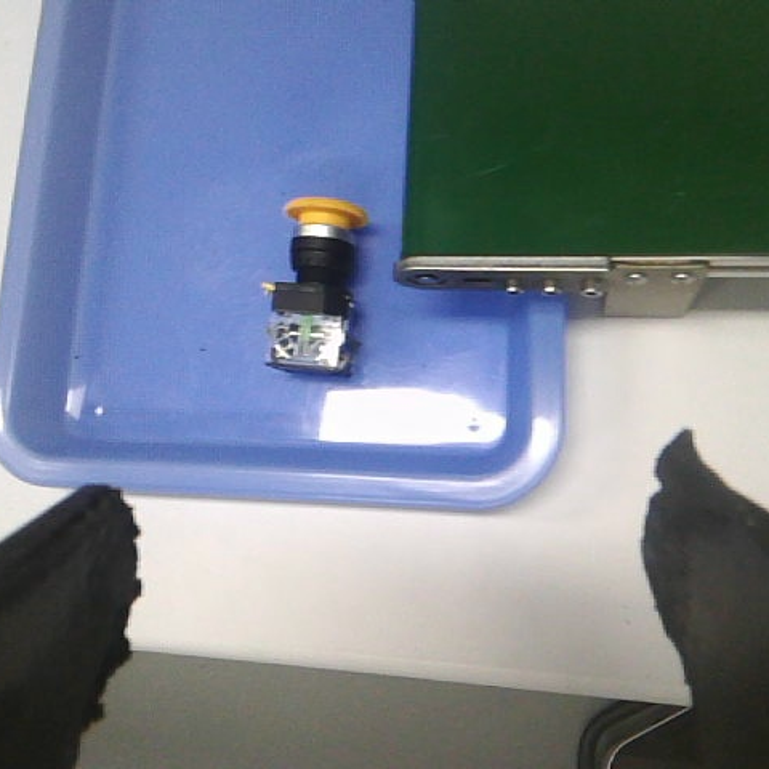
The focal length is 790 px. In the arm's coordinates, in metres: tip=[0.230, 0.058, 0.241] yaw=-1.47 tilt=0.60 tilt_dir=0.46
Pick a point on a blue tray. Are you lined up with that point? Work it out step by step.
Blue tray: at (185, 116)
Where the gripper would land if lowered vertically: (497, 537)
Error right in the picture ≈ -0.162 m
Error up in the picture ≈ 0.208 m
Picture right, in the arm's axes = (cos(yaw), sin(yaw)) = (cos(-1.47), sin(-1.47)) = (0.101, -0.995)
Picture up, in the arm's axes = (-sin(yaw), cos(yaw)) = (0.995, 0.101)
Move = error right * picture right + error up * picture up = -0.162 * (0.101, -0.995) + 0.208 * (0.995, 0.101) = (0.191, 0.182) m
Goal = tip + move = (0.230, 0.058) + (0.191, 0.182) = (0.421, 0.240) m
Length of the move = sqrt(0.191^2 + 0.182^2) = 0.264 m
Lined up (within 0.02 m)? 0.264 >= 0.02, so no
